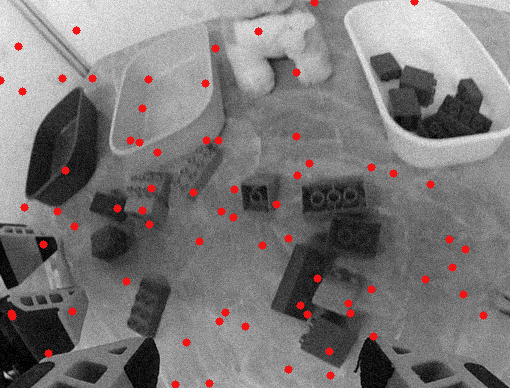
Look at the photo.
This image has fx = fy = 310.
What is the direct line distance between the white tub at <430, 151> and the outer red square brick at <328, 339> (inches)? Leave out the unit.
7.2
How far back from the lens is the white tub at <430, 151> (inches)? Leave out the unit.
9.3
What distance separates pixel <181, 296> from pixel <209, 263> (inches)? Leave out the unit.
2.0
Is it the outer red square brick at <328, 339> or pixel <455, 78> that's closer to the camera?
outer red square brick at <328, 339>
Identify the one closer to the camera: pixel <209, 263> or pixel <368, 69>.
pixel <368, 69>
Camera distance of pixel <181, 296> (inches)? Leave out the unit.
12.5
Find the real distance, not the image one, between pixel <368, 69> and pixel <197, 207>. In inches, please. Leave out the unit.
9.7
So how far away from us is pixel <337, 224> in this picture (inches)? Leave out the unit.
10.8
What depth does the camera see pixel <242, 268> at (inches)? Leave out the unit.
12.1
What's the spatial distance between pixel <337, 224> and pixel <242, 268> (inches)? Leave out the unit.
4.2
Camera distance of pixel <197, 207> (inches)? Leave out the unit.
14.2
